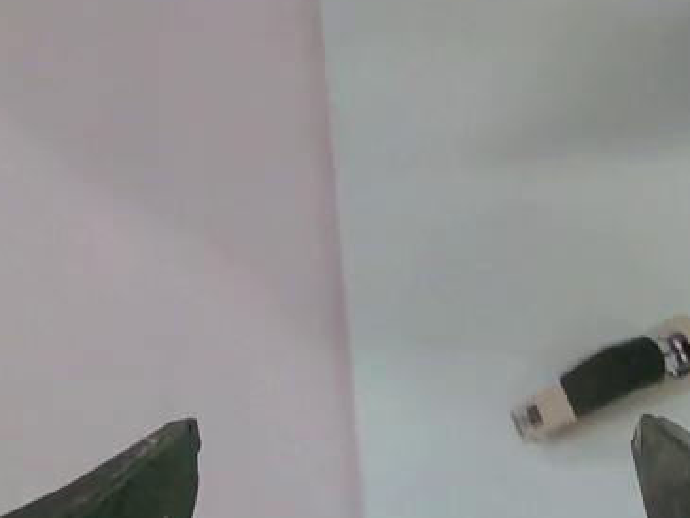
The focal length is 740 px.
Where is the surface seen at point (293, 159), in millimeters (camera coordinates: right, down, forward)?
(-47, -94, 697)

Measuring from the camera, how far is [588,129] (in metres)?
0.437

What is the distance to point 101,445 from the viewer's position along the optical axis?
2.112 feet

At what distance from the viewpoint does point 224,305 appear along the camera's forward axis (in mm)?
681

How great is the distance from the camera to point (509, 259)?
523mm

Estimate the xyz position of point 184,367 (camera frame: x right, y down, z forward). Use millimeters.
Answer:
(-138, 93, 670)

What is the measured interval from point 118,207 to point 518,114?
13.29 inches

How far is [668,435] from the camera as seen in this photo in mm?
120

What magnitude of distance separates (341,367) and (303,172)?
0.197 meters

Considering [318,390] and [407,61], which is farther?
[318,390]

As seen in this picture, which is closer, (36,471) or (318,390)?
(36,471)

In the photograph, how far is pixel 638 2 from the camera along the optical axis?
0.388 meters

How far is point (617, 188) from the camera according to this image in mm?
426

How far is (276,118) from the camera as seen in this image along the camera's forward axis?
685mm

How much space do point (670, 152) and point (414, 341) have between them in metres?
0.317

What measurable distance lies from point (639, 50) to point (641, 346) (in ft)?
0.560
